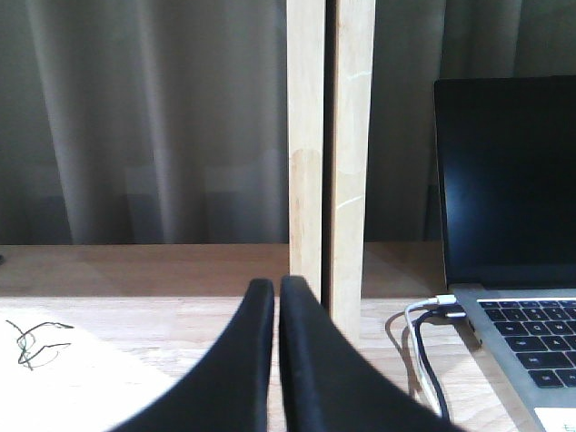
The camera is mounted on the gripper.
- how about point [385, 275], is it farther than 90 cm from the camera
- No.
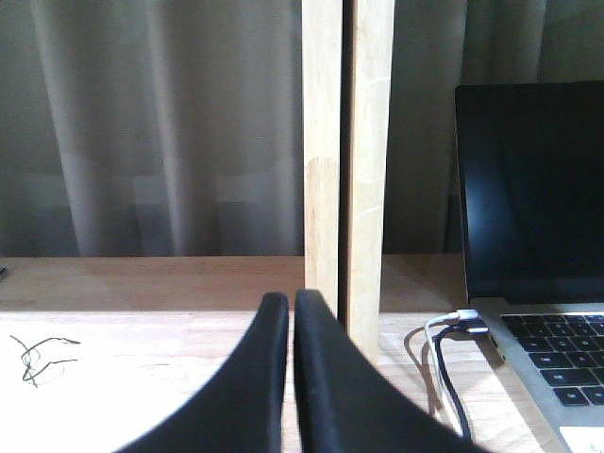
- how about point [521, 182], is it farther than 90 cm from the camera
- No.
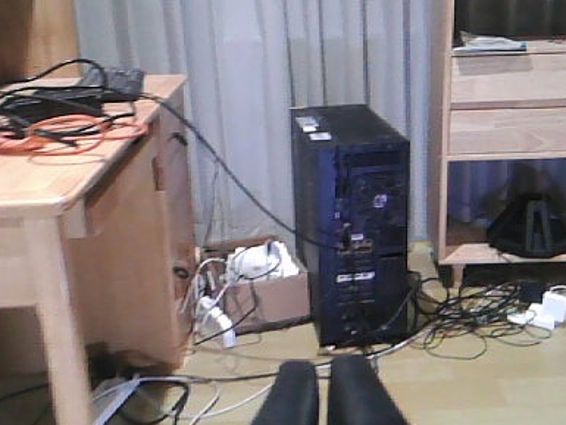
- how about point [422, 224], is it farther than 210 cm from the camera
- Yes.
